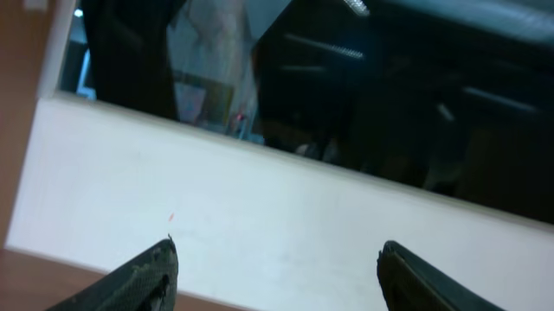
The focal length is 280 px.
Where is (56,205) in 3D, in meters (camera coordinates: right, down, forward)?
(-0.518, 0.114, 0.647)

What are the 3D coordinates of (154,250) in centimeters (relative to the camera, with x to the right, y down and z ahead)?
(-3.7, 2.8, 8.2)

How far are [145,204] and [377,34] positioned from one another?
66.4 cm

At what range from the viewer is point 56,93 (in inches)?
24.96

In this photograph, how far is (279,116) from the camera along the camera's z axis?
659 mm

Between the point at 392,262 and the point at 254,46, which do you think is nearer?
the point at 392,262

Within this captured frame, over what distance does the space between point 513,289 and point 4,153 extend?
1.195 metres

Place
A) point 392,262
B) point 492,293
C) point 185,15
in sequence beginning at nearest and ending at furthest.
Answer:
1. point 392,262
2. point 185,15
3. point 492,293

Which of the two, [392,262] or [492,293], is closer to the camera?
[392,262]

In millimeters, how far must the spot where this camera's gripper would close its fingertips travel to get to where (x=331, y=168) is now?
576

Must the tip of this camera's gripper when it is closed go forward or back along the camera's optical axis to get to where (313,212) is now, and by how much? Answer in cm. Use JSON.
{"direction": "forward", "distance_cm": 56.0}

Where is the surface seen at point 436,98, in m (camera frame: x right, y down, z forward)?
(0.373, -0.138, 0.661)

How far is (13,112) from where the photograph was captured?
1.869 ft

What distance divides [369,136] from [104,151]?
2.023 ft

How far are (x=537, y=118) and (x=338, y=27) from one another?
530mm

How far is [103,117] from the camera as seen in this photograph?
635mm

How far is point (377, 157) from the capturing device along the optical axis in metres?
0.671

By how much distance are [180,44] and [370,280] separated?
0.707 metres

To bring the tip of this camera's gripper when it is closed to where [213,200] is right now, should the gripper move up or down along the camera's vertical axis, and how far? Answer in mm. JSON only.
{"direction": "down", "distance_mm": 69}

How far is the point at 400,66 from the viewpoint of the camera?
2.139 ft

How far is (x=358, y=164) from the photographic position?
0.671m

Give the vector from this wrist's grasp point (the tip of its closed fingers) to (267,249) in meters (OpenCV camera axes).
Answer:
(-0.025, 0.184, 0.561)

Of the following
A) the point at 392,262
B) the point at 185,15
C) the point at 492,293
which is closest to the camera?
the point at 392,262

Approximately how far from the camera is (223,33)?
63.9 centimetres

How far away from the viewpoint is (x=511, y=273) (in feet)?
2.224

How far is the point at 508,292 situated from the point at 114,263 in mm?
951

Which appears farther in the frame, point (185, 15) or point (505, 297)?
point (505, 297)
